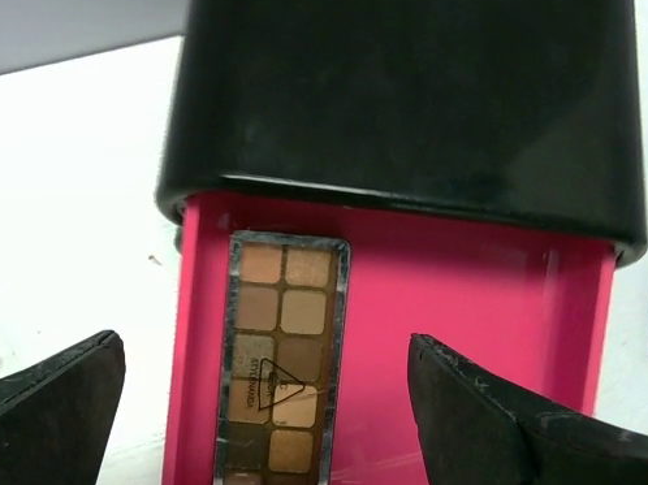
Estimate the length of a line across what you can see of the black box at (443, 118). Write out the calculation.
Physical span ≈ 18.1 cm
Edge pixels: (171, 118), (639, 118)
Span in the image = 639 − 171 = 468 px
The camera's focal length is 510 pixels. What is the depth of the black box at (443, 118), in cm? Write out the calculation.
Depth = focal length × physical span / span in the image = 510 × 18.1 / 468 = 19.7 cm
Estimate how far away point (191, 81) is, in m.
0.189
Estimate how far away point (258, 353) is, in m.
0.222
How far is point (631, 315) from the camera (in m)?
0.370
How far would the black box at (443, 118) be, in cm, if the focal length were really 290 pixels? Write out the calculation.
Depth = focal length × physical span / span in the image = 290 × 18.1 / 468 = 11.2 cm
